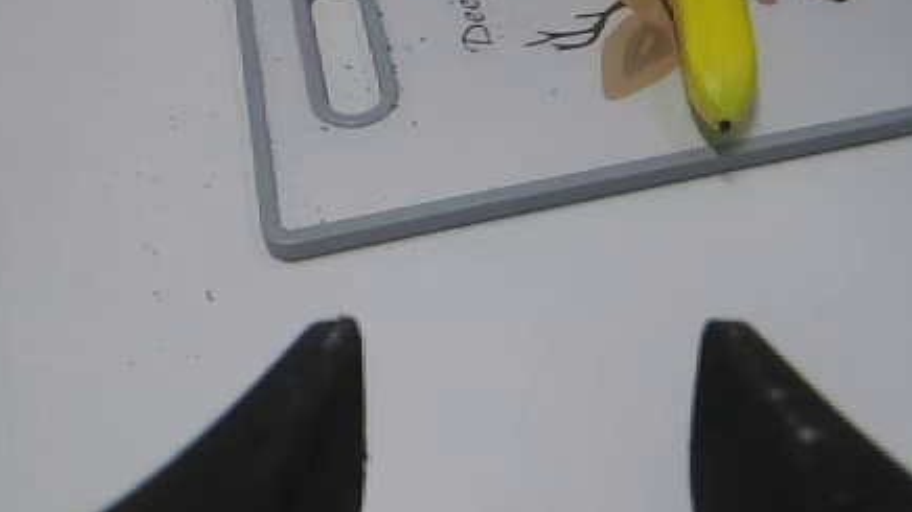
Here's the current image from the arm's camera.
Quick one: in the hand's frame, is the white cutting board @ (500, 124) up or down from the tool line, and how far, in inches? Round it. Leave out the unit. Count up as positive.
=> -3
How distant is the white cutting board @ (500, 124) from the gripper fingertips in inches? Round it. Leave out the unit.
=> 13
